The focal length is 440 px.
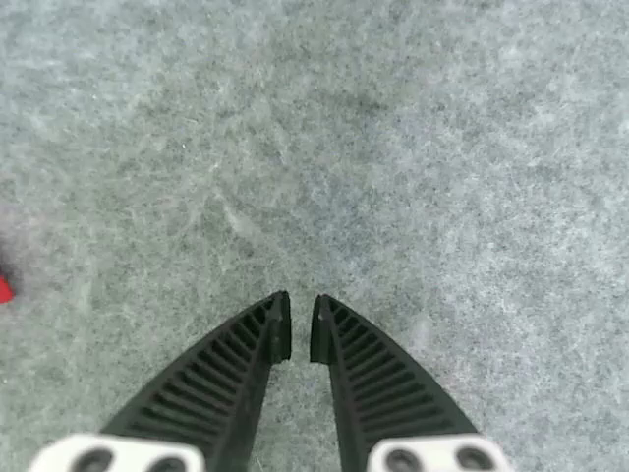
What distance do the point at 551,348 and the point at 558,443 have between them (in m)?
0.030

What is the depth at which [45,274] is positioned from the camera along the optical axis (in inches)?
5.03

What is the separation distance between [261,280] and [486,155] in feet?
0.277

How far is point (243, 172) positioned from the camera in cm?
13.7

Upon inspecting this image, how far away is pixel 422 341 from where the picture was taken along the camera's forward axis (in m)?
0.139

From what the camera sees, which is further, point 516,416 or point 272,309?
point 516,416

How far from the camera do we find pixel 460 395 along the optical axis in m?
0.139

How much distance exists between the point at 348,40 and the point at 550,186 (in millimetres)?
83

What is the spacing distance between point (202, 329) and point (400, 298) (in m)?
0.061

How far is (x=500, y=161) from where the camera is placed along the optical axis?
0.488 feet

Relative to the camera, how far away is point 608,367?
146 mm

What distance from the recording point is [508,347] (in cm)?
14.3

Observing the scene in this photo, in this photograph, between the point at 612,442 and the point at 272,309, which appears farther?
the point at 612,442

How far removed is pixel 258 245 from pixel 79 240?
0.052 m

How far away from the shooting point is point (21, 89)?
131 mm

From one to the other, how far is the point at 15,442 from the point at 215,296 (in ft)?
0.221

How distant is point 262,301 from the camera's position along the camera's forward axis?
118mm

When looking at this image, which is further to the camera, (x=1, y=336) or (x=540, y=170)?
(x=540, y=170)

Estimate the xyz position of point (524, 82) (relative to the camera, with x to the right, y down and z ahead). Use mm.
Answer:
(69, -53, 153)

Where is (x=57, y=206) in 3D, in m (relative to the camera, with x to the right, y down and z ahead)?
(-0.078, -0.009, 0.130)

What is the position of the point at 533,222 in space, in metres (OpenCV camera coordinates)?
(0.070, -0.005, 0.148)
